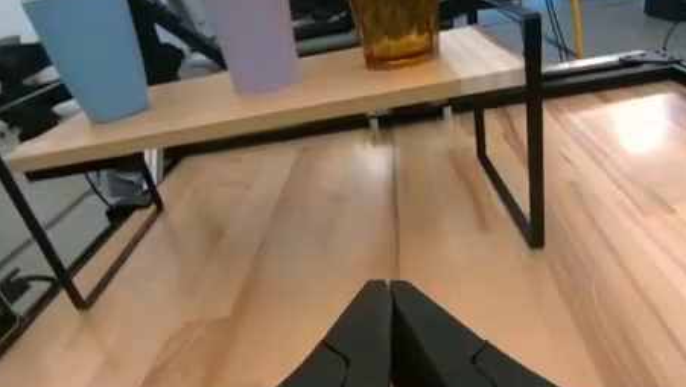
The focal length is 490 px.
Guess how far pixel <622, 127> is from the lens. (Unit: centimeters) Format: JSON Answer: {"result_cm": 57.4}
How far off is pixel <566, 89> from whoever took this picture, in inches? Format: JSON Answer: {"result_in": 27.8}
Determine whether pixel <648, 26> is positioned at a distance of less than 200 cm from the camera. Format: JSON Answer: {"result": false}
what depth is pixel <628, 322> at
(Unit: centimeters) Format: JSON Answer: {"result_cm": 30.6}
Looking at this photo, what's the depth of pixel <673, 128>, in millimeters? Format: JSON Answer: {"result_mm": 545}
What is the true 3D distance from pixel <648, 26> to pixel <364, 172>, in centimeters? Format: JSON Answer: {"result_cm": 409.9}
